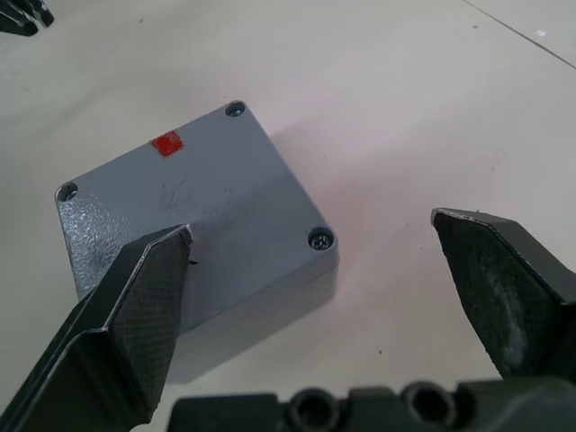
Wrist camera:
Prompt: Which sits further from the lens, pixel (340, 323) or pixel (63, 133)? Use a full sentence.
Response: Of pixel (63, 133) and pixel (340, 323), the camera is farther from pixel (63, 133).

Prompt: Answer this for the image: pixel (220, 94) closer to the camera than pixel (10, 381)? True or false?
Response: False

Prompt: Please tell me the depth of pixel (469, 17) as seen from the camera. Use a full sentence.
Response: From the look of it, pixel (469, 17) is 21.6 cm from the camera.

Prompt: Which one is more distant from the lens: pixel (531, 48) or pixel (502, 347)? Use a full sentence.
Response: Of pixel (531, 48) and pixel (502, 347), the more distant from the viewpoint is pixel (531, 48).

